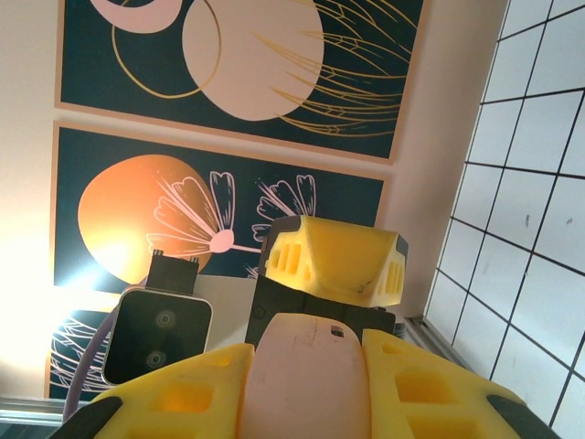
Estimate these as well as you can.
> Measured from the camera, is point (334, 144) farther than point (187, 354)? Reply YES or NO.
YES
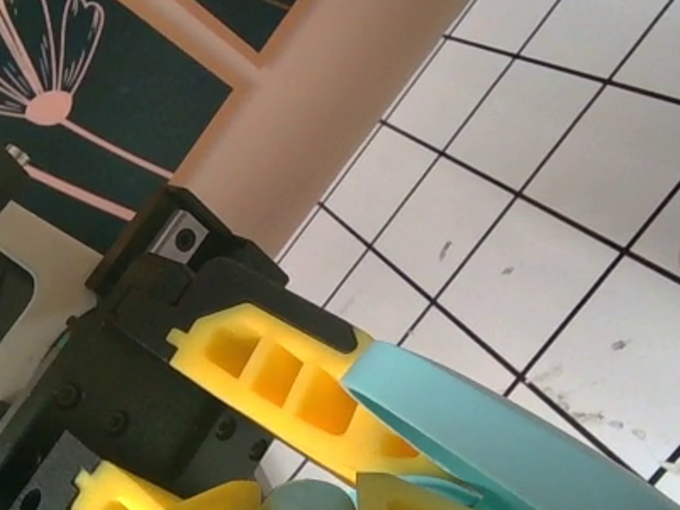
> Measured from the camera, is point (328, 341) farther than point (379, 114)? Reply YES or NO.
NO
